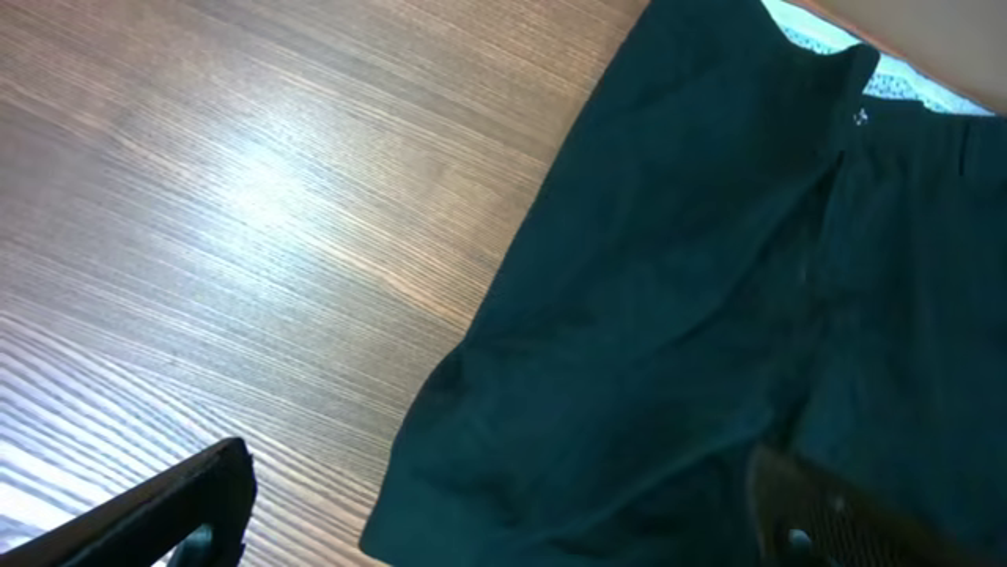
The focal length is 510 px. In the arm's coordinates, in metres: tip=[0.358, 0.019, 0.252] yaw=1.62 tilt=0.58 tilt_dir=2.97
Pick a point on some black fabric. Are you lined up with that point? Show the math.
Black fabric: pixel (746, 293)
Where the gripper would land: (449, 375)
Gap right in the picture ≈ 0.219 m
Gap up in the picture ≈ 0.061 m
Picture right, in the arm's axes = (cos(yaw), sin(yaw)) = (cos(1.62), sin(1.62)) = (-0.049, 0.999)
Picture up, in the arm's axes = (-sin(yaw), cos(yaw)) = (-0.999, -0.049)
Move = gap right · picture right + gap up · picture up = 0.219 · (-0.049, 0.999) + 0.061 · (-0.999, -0.049) = (-0.072, 0.216) m
Goal = tip + move = (0.358, 0.019) + (-0.072, 0.216) = (0.286, 0.235) m
Length of the move = √((-0.072)² + 0.216²) = 0.228 m
Lined up (within 0.02 m)? 0.228 ≥ 0.02, so no
